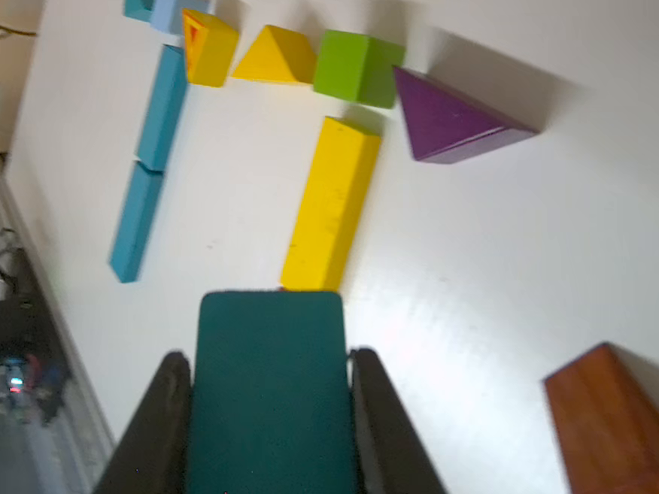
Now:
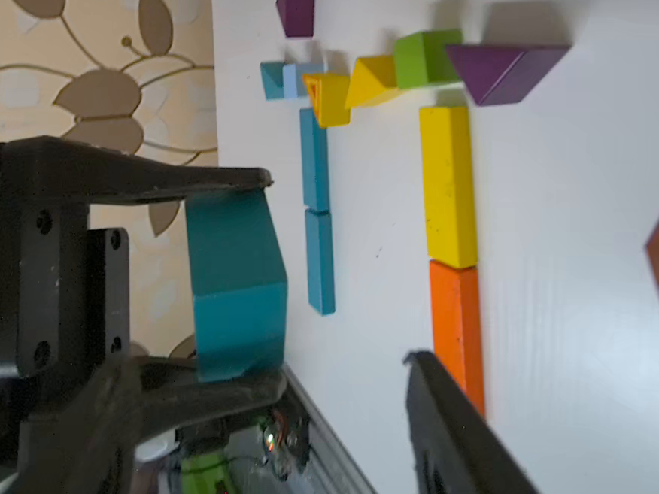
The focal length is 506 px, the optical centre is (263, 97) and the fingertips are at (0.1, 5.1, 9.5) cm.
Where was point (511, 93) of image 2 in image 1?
[452, 157]
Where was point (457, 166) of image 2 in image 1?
[349, 203]
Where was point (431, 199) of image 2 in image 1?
[304, 225]
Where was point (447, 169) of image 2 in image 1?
[338, 202]
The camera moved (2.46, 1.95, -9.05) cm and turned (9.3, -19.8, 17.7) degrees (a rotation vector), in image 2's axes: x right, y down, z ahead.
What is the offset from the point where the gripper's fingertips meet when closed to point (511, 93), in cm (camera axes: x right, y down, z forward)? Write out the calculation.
Same point in image 1: (452, 157)
Lens distortion: small
Corrected for the turn = (452, 157) rotated by (-9.3, 19.8, -17.7) degrees = (726, 157)
Parallax in x = 726 - 511 = 215 px
Pixels from centre = 726 - 263 = 463 px
Depth = (focal length * move right - pixels from centre * move ahead) / parallax = (506 * 2.46 - 463 * (-9.05)) / 215 = (1244.76 - (-4190.15)) / 215 = 5434.91 / 215 = 25.3 cm
Right of the camera = (x - centre x) * depth / focal length = (511 - 263) * 25.3 / 506 = 12.4 cm
Down from the camera = (y - centre y) * depth / focal length = (93 - 97) * 25.3 / 506 = -0.2 cm
Offset = (right, down, depth) - fingertips = (12.4, -0.2, 25.3) - (0.1, 5.1, 9.5) = (12.3, -5.3, 15.8) cm
Would the fingertips close on that exact spot? no
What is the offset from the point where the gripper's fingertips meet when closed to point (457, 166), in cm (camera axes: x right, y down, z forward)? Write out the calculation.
Same point in image 1: (349, 203)
Lens distortion: small
Corrected for the turn = (349, 203) rotated by (-9.3, 19.8, -17.7) degrees = (606, 246)
Parallax in x = 606 - 457 = 149 px
Pixels from centre = 606 - 263 = 343 px
Depth = (focal length * move right - pixels from centre * move ahead) / parallax = (506 * 2.46 - 343 * (-9.05)) / 149 = (1244.76 - (-3104.15)) / 149 = 4348.91 / 149 = 29.2 cm
Right of the camera: about 11.2 cm
Down from the camera: about 3.7 cm
Offset = (right, down, depth) - fingertips = (11.2, 3.7, 29.2) - (0.1, 5.1, 9.5) = (11.1, -1.4, 19.7) cm
Would the fingertips close on that exact spot? no
